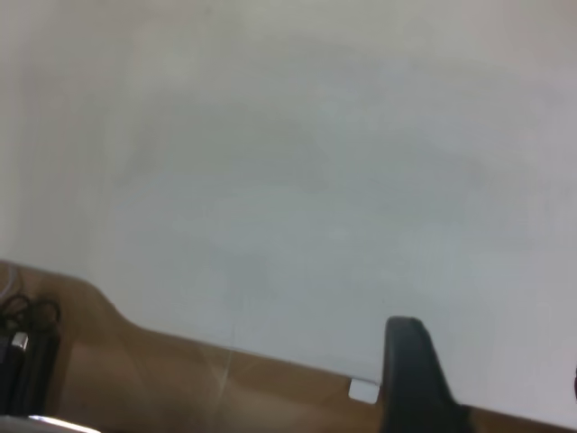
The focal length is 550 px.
Input: Find the real distance, not the image one, between the spot at pixel (41, 266) and the spot at pixel (85, 55). Answer in a sentence.
Output: The vector from the spot at pixel (41, 266) to the spot at pixel (85, 55) has a length of 18.7 cm.
Input: Distance, the spot at pixel (169, 54) to the spot at pixel (375, 381)? Answer in a sentence.
Output: As the crow flies, the spot at pixel (169, 54) to the spot at pixel (375, 381) is 32.1 cm.
Input: How far off is the spot at pixel (406, 76) from the spot at pixel (226, 253)? Answer in a sentence.
Output: The estimated distance from the spot at pixel (406, 76) to the spot at pixel (226, 253) is 21.6 cm.
